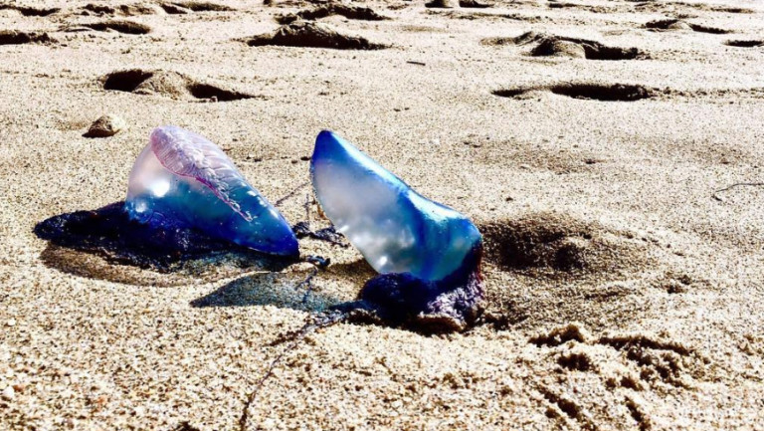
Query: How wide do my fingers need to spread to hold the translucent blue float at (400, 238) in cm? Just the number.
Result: 5.0
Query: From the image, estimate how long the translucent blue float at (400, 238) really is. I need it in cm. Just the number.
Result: 10.0
